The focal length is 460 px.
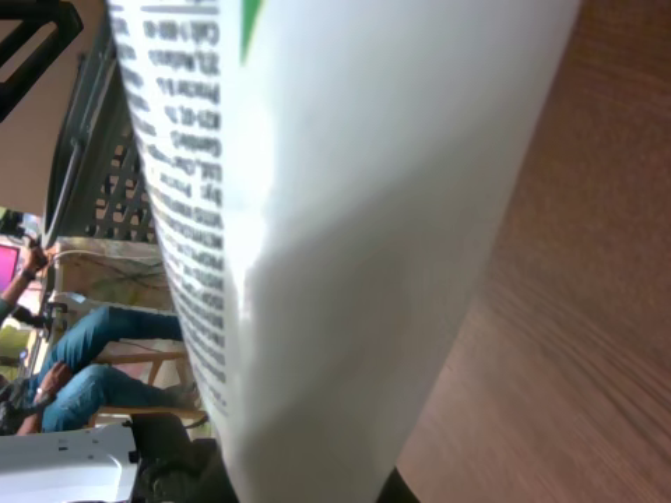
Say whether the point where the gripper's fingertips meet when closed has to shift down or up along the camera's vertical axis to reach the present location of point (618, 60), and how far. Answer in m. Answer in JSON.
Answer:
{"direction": "up", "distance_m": 0.172}

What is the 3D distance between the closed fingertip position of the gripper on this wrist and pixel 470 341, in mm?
309

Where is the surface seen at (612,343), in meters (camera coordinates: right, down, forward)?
(0.176, 0.058, 0.302)

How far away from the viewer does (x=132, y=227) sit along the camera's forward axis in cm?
52.7

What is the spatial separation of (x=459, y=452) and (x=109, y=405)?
1594 mm

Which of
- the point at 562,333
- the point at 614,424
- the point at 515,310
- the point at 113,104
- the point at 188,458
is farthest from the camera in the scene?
the point at 188,458

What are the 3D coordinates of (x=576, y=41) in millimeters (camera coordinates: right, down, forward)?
(188, -165, 368)

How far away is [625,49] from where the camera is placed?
33.7 cm

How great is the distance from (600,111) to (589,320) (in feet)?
0.499

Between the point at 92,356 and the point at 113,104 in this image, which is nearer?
the point at 113,104

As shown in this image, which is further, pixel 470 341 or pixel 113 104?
pixel 113 104

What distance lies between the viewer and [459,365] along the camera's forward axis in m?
0.381

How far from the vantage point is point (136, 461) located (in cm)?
44.7

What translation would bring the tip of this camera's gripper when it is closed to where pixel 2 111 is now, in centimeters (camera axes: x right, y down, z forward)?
(-18.7, -11.7, 15.4)

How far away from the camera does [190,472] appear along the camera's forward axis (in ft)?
1.537

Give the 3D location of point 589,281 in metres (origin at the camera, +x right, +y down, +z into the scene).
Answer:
(0.172, 0.020, 0.321)

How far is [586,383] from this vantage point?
12.12 inches

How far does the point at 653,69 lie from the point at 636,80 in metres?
0.010

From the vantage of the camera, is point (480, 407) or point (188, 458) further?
point (188, 458)

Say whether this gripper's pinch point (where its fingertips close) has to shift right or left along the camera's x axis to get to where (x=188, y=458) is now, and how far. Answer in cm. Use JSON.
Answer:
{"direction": "left", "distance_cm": 15.0}

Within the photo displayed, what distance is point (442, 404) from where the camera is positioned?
0.385 meters

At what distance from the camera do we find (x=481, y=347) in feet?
1.213

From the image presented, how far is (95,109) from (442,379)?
0.405m

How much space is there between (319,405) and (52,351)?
7.131ft

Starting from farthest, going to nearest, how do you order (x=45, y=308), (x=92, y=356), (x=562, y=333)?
(x=45, y=308) > (x=92, y=356) > (x=562, y=333)

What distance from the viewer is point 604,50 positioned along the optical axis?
1.143 ft

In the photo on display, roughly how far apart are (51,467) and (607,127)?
0.546m
